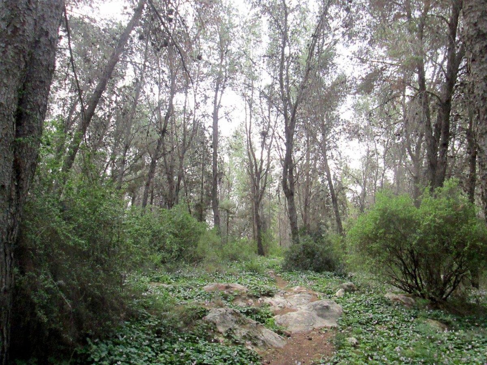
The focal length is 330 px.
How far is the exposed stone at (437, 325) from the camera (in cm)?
535.5
